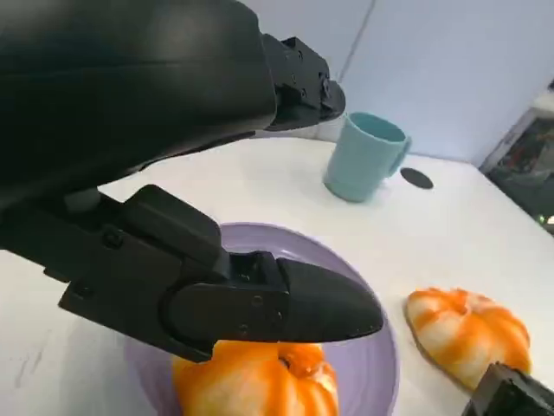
excess range of point (508, 304) relative to point (422, 333) - 3 in
camera-to-point (409, 328) distance - 12 in
sensor-to-plate at (369, 364) distance - 10 in
lens-to-point (131, 383) distance - 8 in
front-most of point (183, 367), point (467, 274) - point (183, 367)
real distance the plate at (369, 364) to point (467, 274) - 8 in
point (291, 211) range from camera - 15 in
